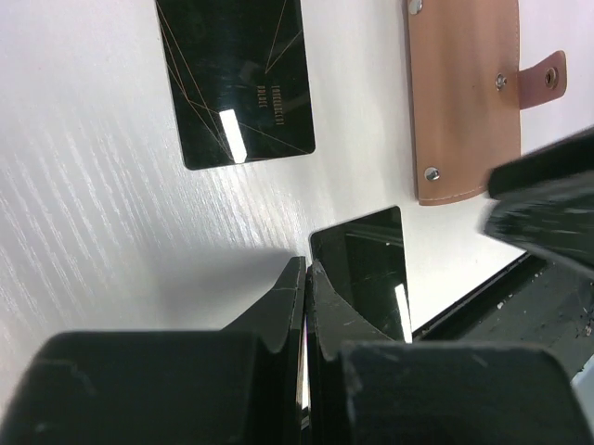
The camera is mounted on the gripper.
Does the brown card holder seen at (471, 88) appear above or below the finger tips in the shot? above
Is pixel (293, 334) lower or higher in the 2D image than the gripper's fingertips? lower
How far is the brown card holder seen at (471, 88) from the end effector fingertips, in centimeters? 11.6
